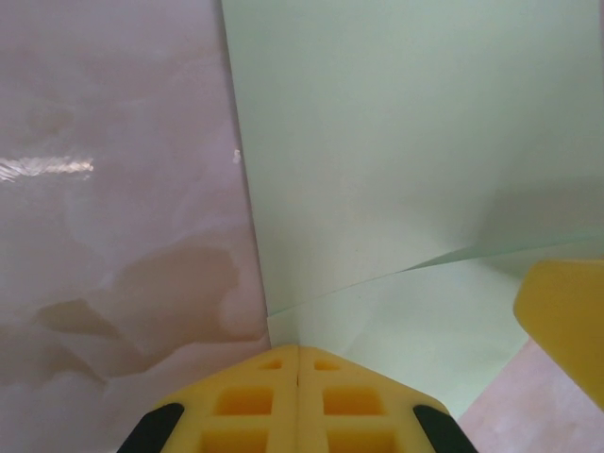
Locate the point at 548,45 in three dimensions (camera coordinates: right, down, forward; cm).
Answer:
(6.6, -4.8, 9.6)

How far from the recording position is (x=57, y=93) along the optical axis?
0.065m

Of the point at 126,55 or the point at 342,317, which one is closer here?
the point at 126,55

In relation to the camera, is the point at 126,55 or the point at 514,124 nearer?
the point at 126,55

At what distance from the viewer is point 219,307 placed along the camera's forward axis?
85mm

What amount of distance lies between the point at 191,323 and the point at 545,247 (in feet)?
0.343

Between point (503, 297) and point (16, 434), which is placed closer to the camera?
point (16, 434)

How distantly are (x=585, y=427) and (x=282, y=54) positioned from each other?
0.180 m

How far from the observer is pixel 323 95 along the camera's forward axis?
3.15 inches

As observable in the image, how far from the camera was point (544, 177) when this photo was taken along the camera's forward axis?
0.106m

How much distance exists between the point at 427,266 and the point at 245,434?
0.064 metres

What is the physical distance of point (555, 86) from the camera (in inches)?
3.94

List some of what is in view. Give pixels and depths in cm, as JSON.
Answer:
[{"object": "sheet", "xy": [406, 142], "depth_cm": 8.9}]

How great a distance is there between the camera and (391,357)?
103 mm

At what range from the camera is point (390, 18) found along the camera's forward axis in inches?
3.17

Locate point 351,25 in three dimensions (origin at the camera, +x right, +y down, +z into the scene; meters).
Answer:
(0.012, -0.043, 0.078)

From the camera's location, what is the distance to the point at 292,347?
0.089m

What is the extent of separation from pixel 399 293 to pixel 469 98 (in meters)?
0.053
